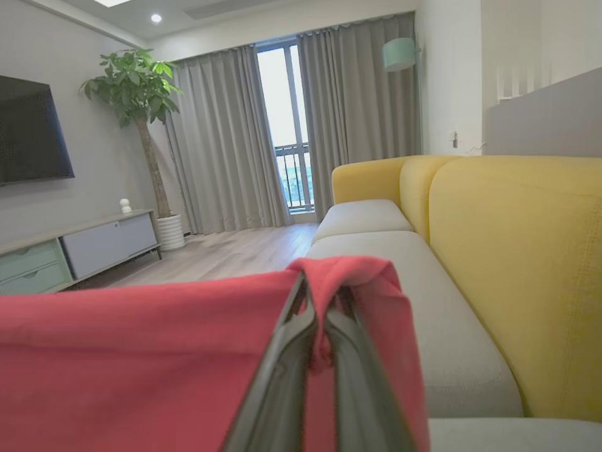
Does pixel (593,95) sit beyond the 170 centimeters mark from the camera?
no
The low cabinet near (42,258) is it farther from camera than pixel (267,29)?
no
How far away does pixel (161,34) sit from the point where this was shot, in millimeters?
3583 millimeters
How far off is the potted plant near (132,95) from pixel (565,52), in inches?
125.0 inches
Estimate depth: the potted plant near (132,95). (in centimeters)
295.6 centimeters
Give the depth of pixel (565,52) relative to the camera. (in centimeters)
124.9 centimeters
